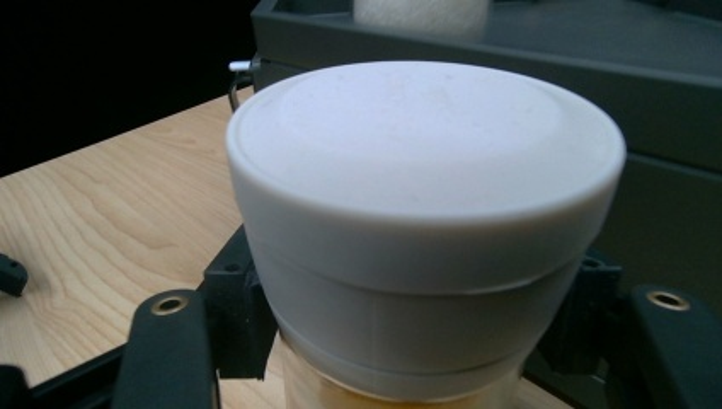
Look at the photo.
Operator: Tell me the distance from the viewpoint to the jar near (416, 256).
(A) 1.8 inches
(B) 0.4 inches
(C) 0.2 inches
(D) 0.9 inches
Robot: A
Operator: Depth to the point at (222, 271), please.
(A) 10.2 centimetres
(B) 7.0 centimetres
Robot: B
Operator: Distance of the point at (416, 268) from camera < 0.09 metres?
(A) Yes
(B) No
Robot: A
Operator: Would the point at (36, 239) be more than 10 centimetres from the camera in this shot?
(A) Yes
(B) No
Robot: A
